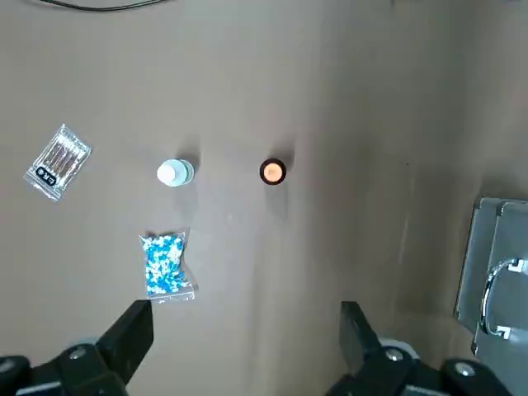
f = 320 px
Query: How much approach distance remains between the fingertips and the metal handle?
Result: Roughly 0.267 m
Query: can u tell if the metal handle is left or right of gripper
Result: Right
